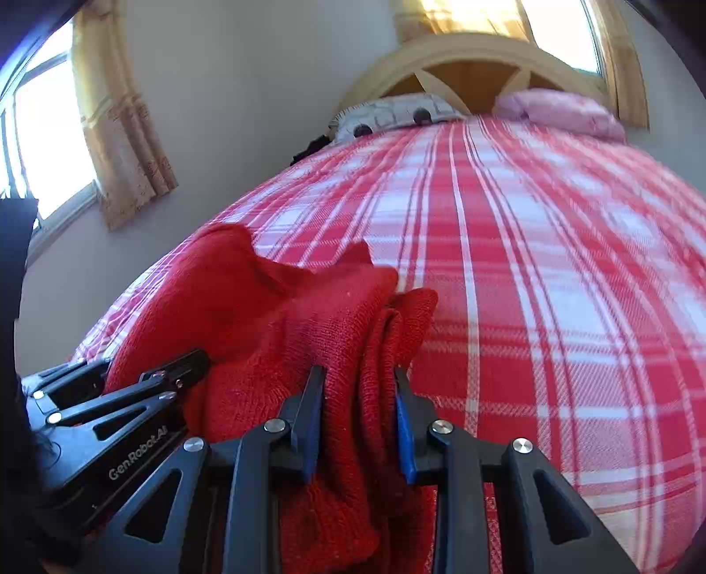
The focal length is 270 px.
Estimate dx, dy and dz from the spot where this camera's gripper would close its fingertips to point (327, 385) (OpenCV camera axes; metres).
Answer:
(-0.012, -0.005, -0.028)

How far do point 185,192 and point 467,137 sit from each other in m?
1.336

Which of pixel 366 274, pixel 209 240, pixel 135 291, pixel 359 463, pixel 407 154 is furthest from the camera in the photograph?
pixel 407 154

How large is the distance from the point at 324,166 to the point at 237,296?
24.74 inches

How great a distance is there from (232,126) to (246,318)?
1773mm

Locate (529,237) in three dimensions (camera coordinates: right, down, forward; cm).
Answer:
(17.0, -6.5, 22.1)

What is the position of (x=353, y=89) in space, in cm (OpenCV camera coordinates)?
(-1.4, -132.1, 128.7)

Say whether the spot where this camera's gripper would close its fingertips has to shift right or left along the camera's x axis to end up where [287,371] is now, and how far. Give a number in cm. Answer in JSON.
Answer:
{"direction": "left", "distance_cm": 3.7}

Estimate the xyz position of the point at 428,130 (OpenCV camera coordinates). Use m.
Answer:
(0.277, -0.665, 0.858)

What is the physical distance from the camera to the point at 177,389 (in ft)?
0.346

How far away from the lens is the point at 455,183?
0.350m

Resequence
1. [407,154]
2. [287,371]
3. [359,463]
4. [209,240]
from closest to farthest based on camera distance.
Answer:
[359,463]
[287,371]
[209,240]
[407,154]

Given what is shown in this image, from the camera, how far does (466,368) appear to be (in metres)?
0.142

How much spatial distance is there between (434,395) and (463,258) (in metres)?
0.132

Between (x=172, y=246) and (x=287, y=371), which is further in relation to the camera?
(x=172, y=246)

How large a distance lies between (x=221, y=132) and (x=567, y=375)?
1.837 metres

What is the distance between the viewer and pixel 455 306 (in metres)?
0.182

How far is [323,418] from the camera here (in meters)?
0.093

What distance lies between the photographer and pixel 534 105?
2.318 ft

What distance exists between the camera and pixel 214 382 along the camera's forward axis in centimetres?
13.4

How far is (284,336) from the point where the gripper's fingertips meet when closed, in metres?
0.048

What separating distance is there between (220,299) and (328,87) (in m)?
1.819

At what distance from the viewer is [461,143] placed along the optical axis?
0.587m

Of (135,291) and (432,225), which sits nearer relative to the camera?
(432,225)

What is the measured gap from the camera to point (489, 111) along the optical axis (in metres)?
1.102

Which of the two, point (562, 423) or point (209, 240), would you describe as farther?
point (209, 240)

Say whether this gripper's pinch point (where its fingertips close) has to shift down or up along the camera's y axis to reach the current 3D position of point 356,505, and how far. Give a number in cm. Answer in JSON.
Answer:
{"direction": "down", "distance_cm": 3.8}
